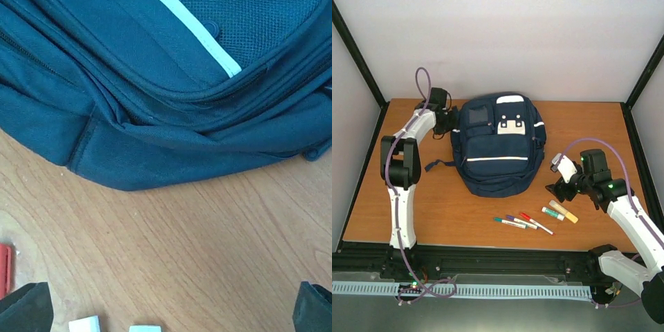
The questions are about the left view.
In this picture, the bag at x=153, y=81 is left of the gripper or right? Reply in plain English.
To reach the bag at x=153, y=81, the hand has to go left.
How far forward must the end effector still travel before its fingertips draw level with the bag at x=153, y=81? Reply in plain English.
The axial distance from the jaws to the bag at x=153, y=81 is 14.9 cm.
